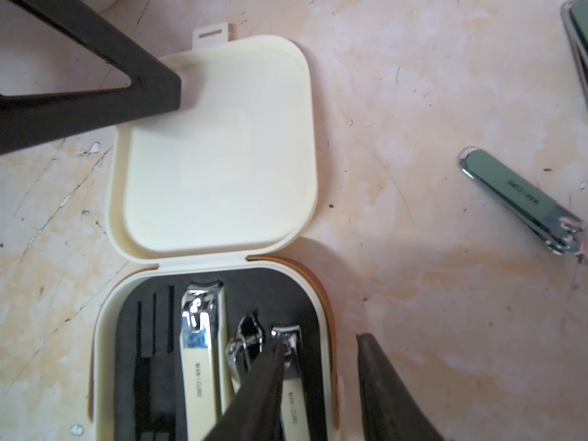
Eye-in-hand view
**Question:** Find the gripper-frame vertical offset from the pointing axis to the green clipper near (524, 198).
**Answer:** 47 millimeters up

**Question:** What move in the gripper's own frame would carry the fingertips to the small clipper near (294, 396)?
**Answer:** 10 millimeters to the left; 21 millimeters down; 1 millimeter back

**Question:** How far off is the cream case near (101, 343) from the hand's fingertips?
**Answer:** about 104 millimeters

**Question:** From the fingertips, how far forward (along the gripper axis) is the large clipper near (201, 343)?
**Answer:** about 10 millimeters

**Question:** how far ahead of the gripper tips is the green clipper near (524, 198) along its axis
**Answer:** about 36 millimeters

**Question:** Left or right: which way must the jaws travel to line up with the green clipper near (524, 198)?
**Answer:** right

